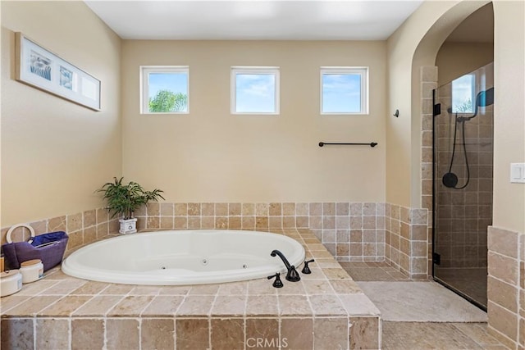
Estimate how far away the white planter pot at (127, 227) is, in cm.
247.3
